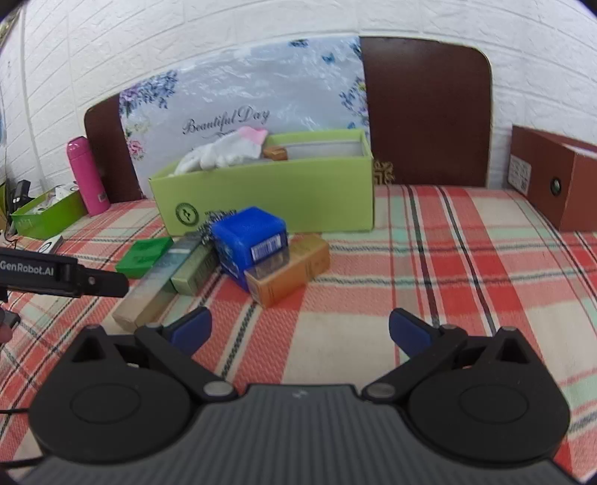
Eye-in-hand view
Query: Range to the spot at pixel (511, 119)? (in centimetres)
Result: The depth is 34.0 cm.
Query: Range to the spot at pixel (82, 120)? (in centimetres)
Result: The depth is 50.2 cm.
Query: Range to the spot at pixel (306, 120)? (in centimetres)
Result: The depth is 40.7 cm.
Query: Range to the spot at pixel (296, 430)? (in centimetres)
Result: The depth is 4.4 cm.
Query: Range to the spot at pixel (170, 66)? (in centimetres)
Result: The depth is 41.1 cm.
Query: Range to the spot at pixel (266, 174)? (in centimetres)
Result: The depth is 28.8 cm.
